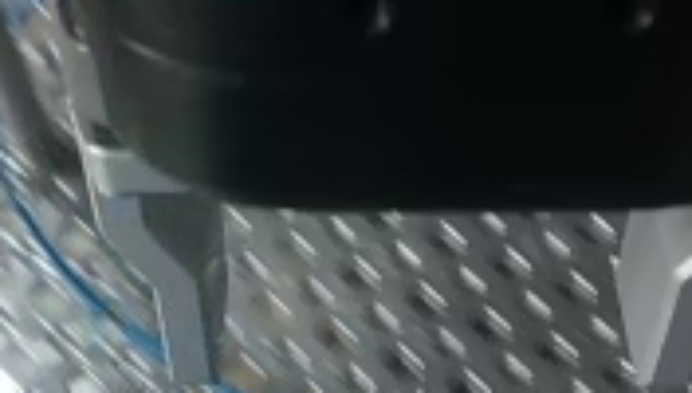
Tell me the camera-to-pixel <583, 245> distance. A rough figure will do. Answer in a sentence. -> The estimated depth of pixel <583, 245> from the camera is 14 inches.
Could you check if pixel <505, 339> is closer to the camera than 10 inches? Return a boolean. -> false
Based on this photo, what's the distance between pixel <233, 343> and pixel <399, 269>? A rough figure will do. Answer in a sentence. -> The distance from pixel <233, 343> to pixel <399, 269> is 2 inches.
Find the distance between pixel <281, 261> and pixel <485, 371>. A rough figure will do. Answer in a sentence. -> Going straight from pixel <281, 261> to pixel <485, 371> covers 3 inches.
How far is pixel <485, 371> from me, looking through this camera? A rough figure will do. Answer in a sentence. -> The camera is separated from pixel <485, 371> by 13 inches.
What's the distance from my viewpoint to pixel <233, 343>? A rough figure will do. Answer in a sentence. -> The camera sees pixel <233, 343> at a depth of 13 inches.
